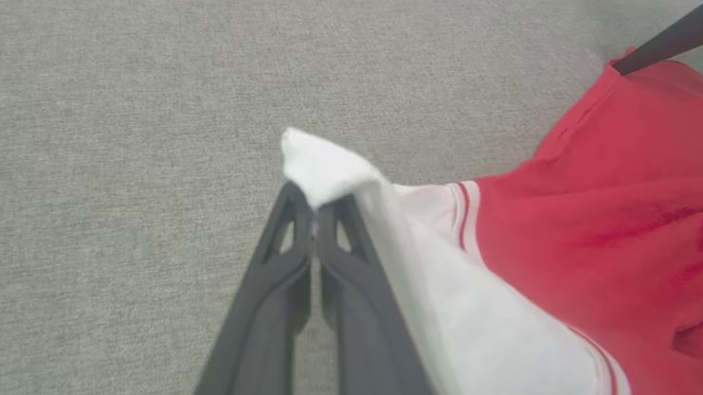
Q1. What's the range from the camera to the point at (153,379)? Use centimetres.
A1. The point at (153,379) has a depth from the camera of 16.4 centimetres.

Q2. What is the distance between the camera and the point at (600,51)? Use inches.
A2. Looking through the camera, the point at (600,51) is about 13.8 inches away.

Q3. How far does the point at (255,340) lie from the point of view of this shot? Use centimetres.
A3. In camera coordinates, the point at (255,340) has a depth of 6.6 centimetres.

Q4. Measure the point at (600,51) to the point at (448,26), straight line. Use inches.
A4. The estimated distance from the point at (448,26) to the point at (600,51) is 4.8 inches.

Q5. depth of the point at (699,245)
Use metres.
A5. The distance from the camera to the point at (699,245) is 0.244 metres.

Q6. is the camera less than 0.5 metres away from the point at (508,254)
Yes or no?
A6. yes

